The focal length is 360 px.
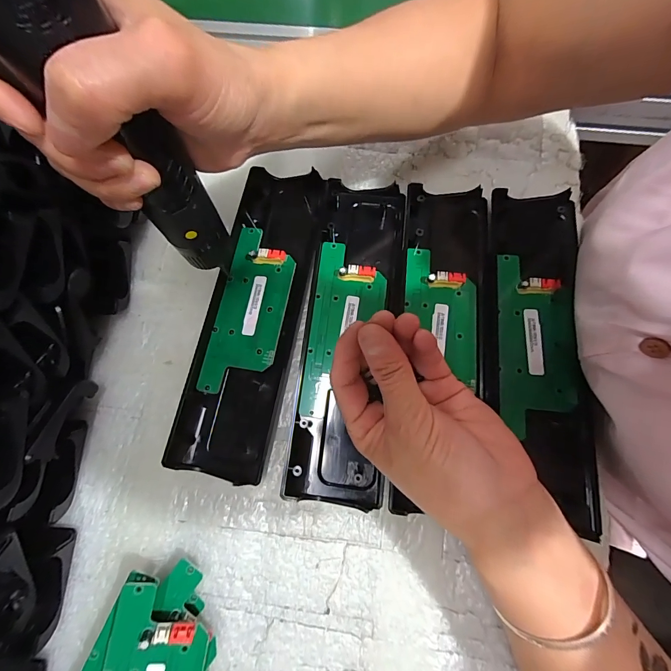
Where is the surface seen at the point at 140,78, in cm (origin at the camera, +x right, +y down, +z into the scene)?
(-6.1, -8.0, 10.7)

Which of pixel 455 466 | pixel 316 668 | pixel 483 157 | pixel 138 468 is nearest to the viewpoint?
pixel 455 466

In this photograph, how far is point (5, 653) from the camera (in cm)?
21.8

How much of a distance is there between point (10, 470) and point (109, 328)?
0.389ft

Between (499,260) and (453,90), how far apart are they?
0.12 meters

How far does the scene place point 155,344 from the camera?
284 millimetres

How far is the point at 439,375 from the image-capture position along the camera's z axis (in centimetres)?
20.3

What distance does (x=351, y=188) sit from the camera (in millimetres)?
317

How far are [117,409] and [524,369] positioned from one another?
0.31m

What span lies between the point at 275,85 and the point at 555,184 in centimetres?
26.3

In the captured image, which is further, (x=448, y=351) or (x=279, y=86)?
(x=448, y=351)

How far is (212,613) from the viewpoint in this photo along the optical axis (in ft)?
0.78

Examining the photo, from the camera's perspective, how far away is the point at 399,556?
0.795 feet

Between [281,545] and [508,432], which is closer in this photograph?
[508,432]

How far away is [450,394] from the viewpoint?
202mm

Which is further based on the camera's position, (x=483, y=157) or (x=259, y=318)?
(x=483, y=157)

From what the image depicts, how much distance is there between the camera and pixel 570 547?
0.565 ft

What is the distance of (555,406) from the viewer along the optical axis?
0.830 ft

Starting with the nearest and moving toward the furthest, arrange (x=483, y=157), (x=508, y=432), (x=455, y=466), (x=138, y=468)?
(x=455, y=466), (x=508, y=432), (x=138, y=468), (x=483, y=157)

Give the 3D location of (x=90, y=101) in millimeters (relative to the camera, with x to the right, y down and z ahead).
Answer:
(-73, -70, 103)

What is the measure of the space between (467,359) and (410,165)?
0.18 m

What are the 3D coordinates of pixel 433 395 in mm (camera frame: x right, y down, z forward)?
(55, 33, 203)

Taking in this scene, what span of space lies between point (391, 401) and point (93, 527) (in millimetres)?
238
